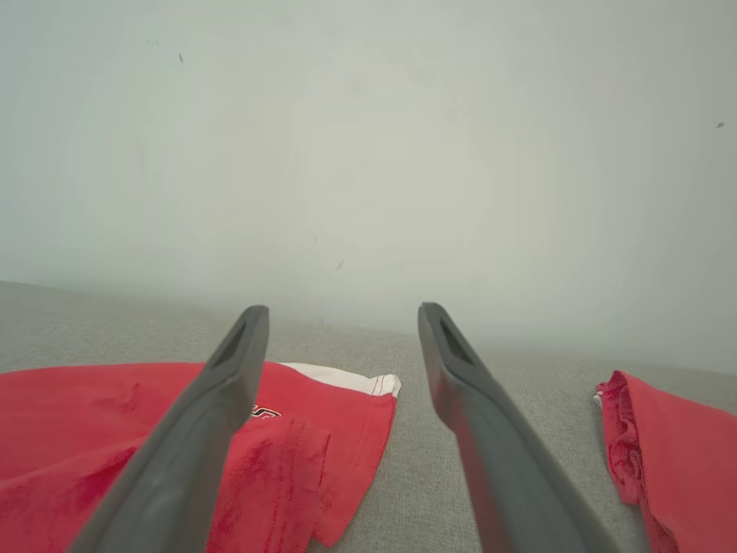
1. Tell me if the garment located at [57, 436] is nearer to the camera than 0.079 m. Return a boolean.
False
2. Tell me if pixel [457, 99] is nearer to the camera than 0.19 m. Return a boolean.
False
3. Tell me if pixel [639, 441] is nearer to the camera than 0.42 m. Return a boolean.
True
